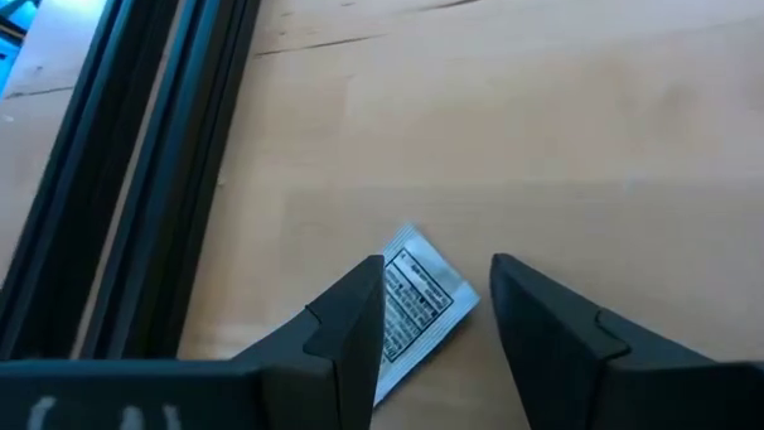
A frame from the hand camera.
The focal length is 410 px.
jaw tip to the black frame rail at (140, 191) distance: 11.0 cm
